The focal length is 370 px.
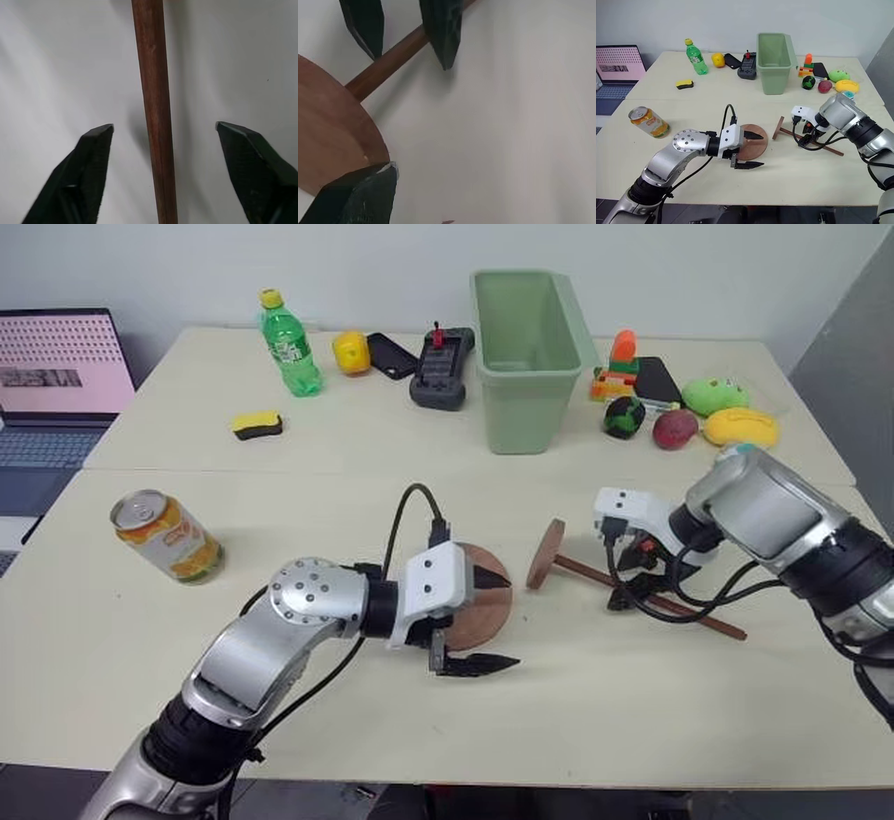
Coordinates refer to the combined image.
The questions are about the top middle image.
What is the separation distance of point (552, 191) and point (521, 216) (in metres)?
0.02

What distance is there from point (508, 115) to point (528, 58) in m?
0.06

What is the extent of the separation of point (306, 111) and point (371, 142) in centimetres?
2.9

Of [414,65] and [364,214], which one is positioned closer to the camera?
[364,214]

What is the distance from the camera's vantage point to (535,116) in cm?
22.2

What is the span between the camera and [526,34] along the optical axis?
0.913 feet

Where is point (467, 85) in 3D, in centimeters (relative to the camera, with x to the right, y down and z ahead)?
(1.4, -1.8, 25.1)

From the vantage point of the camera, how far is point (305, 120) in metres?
0.17

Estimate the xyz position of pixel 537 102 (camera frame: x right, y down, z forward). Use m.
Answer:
(0.058, -0.006, 0.230)

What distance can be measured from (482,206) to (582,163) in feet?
0.20

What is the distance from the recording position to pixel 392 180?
0.10 m

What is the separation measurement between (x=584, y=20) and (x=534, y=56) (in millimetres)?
59

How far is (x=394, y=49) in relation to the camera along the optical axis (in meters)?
0.22

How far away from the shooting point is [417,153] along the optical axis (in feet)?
0.72

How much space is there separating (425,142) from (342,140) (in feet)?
0.23

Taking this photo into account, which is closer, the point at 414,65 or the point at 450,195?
the point at 450,195

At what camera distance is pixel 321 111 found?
0.515 feet

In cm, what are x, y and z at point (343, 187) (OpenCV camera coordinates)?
(-2.1, 1.5, 7.7)

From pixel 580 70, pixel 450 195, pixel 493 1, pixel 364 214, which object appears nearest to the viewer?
pixel 364 214

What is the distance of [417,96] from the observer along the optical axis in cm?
25.1

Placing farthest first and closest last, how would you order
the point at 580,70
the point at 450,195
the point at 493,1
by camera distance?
the point at 493,1 → the point at 580,70 → the point at 450,195

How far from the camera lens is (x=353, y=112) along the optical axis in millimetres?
159
